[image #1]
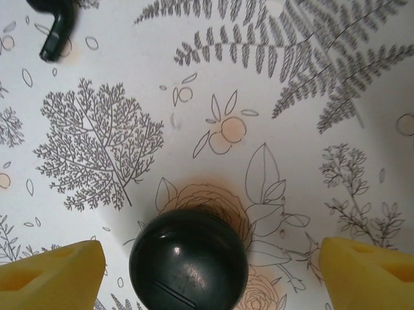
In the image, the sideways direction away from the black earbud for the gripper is right.
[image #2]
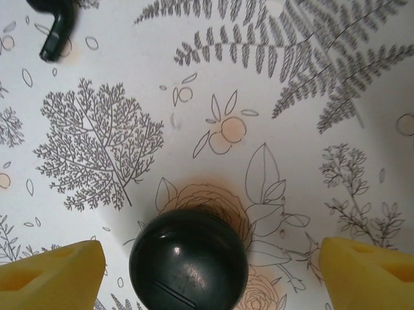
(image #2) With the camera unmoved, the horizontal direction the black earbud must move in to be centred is right.
